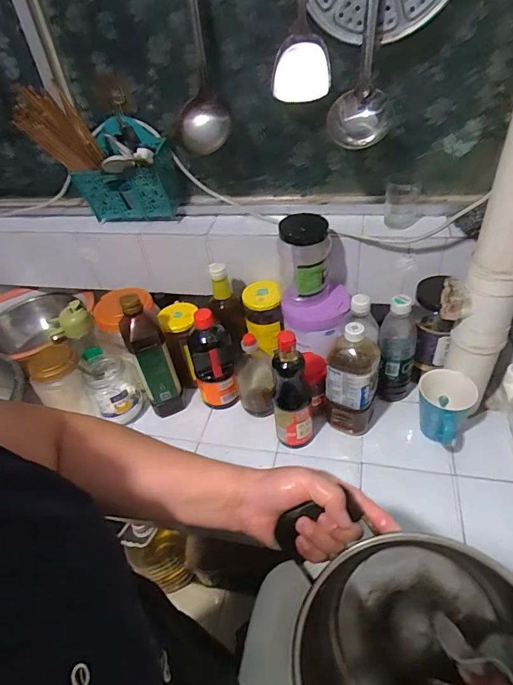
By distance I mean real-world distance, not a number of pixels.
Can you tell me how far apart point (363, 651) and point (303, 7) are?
855 millimetres

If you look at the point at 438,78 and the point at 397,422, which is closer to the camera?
the point at 438,78

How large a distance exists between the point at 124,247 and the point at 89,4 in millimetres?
430

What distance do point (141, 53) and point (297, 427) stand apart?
721 millimetres

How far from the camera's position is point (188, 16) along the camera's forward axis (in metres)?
0.636

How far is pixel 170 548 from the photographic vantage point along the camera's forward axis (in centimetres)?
124.5

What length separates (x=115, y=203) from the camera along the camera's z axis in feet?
2.818

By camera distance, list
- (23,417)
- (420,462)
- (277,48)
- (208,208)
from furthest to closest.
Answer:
(208,208), (420,462), (277,48), (23,417)

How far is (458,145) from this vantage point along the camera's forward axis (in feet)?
2.333

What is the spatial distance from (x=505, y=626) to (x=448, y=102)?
28.36 inches

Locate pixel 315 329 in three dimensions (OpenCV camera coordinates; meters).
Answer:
(0.108, -0.024, 0.763)

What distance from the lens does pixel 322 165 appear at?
0.788 metres

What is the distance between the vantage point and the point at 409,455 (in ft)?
2.392

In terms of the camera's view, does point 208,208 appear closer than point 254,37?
No

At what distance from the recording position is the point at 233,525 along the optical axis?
38.3 centimetres

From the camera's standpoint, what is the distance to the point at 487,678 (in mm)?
377

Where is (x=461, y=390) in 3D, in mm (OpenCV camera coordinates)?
(334, 78, 679)

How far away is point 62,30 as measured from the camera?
75.0cm

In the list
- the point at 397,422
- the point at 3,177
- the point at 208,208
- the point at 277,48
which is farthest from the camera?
the point at 3,177

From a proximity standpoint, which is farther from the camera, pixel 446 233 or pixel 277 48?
pixel 446 233

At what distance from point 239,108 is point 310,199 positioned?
8.22 inches

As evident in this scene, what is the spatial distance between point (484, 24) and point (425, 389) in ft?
1.806

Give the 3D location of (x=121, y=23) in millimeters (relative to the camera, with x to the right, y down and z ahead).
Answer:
(-231, -544, 713)
